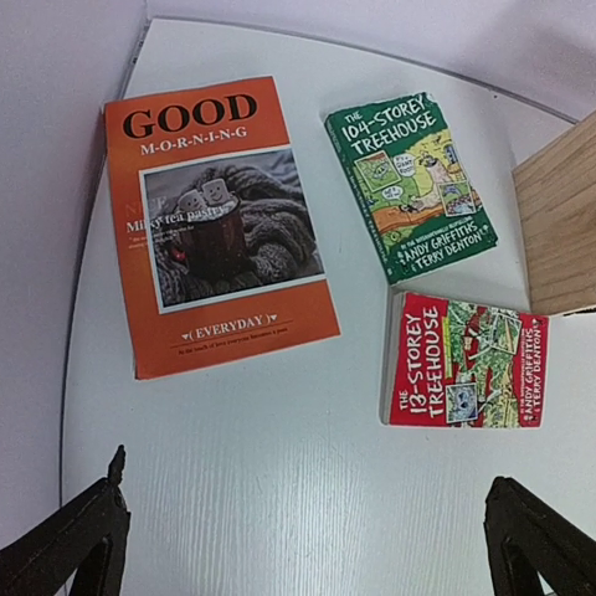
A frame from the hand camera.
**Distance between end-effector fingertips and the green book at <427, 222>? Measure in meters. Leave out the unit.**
0.376

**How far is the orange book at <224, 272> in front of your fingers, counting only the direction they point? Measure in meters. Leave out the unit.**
0.265

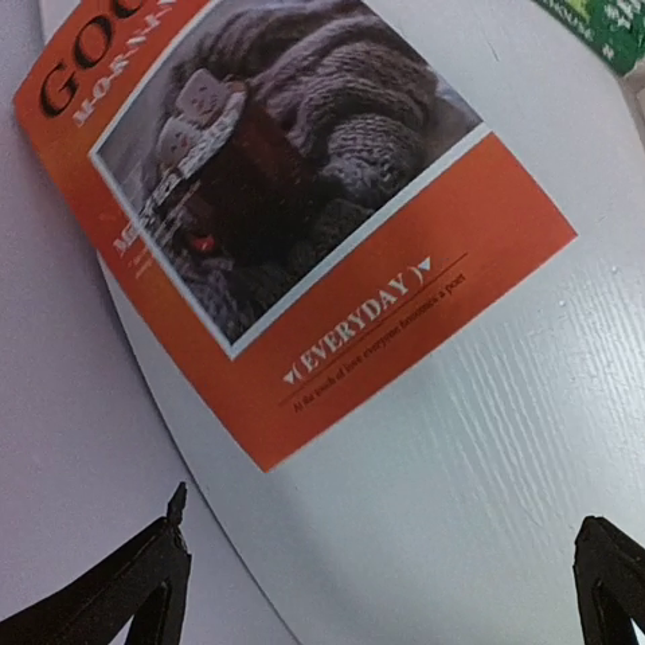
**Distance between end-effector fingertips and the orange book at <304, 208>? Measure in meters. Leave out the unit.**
0.131

